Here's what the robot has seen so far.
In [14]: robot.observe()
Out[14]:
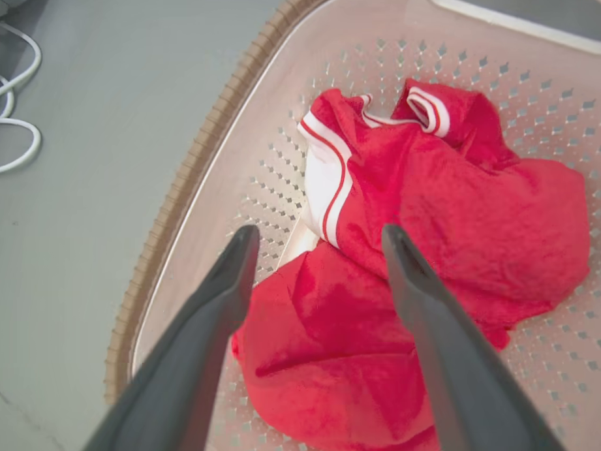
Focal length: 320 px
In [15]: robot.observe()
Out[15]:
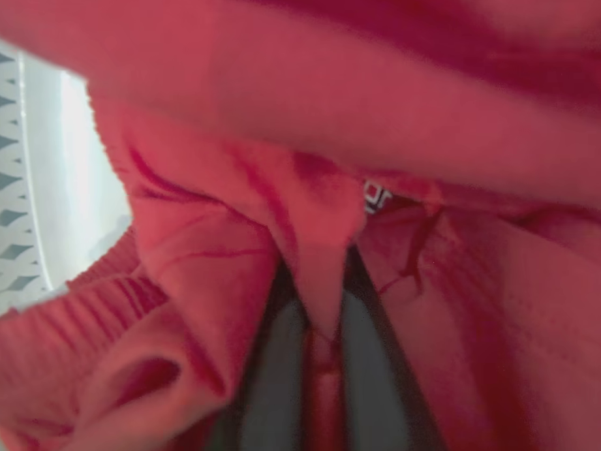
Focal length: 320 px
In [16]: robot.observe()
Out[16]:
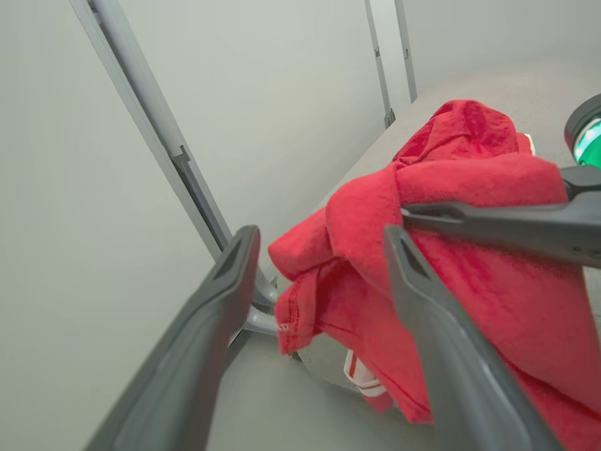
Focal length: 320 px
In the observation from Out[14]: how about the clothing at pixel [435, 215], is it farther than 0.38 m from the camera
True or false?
false
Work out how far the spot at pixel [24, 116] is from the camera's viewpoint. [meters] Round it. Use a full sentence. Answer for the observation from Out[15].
The camera is separated from the spot at pixel [24, 116] by 0.11 m.
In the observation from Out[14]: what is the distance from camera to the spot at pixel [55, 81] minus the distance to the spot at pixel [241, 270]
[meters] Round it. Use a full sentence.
Taking the spot at pixel [241, 270] as the reference, the spot at pixel [55, 81] is farther away by 0.32 m.
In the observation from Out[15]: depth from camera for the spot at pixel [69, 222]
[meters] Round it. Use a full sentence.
The picture puts the spot at pixel [69, 222] at a depth of 0.13 m.
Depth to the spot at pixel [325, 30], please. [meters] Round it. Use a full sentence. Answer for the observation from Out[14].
The estimated depth of the spot at pixel [325, 30] from the camera is 0.18 m.
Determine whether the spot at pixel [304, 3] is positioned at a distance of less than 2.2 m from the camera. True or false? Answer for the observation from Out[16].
true
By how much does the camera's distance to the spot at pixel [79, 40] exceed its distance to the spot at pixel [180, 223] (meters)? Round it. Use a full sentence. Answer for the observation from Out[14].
From the viewpoint, the spot at pixel [79, 40] is farther than the spot at pixel [180, 223] by approximately 0.23 m.
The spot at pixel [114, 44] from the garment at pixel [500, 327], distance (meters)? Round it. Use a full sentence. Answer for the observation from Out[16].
The distance from the spot at pixel [114, 44] to the garment at pixel [500, 327] is 0.68 m.
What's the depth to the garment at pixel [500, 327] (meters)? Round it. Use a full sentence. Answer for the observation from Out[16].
From the lens, the garment at pixel [500, 327] is about 0.12 m away.
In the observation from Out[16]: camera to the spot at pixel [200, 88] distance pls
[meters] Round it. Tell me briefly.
The spot at pixel [200, 88] sits 0.67 m from the camera.
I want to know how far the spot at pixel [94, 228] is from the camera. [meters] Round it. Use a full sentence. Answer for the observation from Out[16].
The picture puts the spot at pixel [94, 228] at a depth of 0.54 m.
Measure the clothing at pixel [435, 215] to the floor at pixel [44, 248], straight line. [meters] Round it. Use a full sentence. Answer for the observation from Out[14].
A string stretched from the clothing at pixel [435, 215] to the floor at pixel [44, 248] would measure 0.43 m.
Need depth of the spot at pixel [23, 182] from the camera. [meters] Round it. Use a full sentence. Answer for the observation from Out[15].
Seen from the camera, the spot at pixel [23, 182] lies at a depth of 0.12 m.
